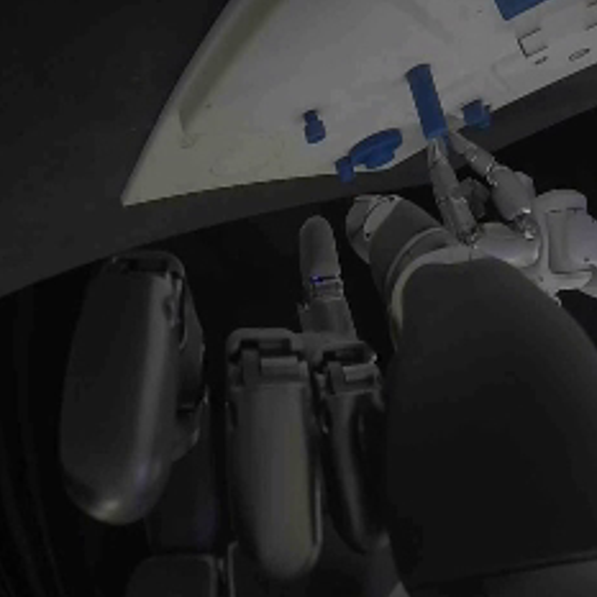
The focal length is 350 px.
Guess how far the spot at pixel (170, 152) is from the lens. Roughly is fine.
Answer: 9 inches
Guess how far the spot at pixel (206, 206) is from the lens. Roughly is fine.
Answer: 15 inches
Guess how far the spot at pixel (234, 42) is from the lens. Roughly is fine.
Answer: 5 inches
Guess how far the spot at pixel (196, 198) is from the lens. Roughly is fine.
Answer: 14 inches
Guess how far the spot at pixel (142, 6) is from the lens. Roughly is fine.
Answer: 5 inches
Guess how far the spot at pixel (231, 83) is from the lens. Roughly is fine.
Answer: 6 inches
